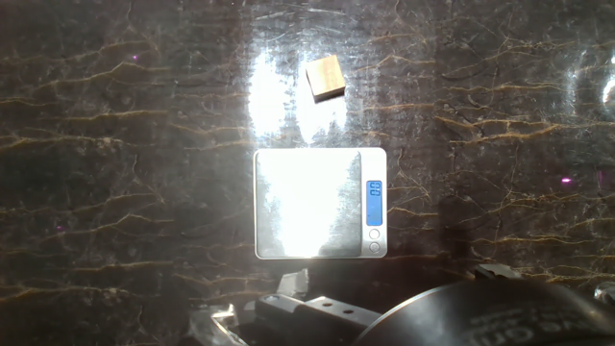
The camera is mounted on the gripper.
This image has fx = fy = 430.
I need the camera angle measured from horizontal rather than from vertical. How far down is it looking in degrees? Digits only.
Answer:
88
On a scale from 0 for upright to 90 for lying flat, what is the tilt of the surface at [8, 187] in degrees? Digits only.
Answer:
90
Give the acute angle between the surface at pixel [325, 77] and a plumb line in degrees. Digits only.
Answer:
84
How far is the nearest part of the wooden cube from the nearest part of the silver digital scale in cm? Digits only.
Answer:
4.6
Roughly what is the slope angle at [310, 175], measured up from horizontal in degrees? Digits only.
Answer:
2
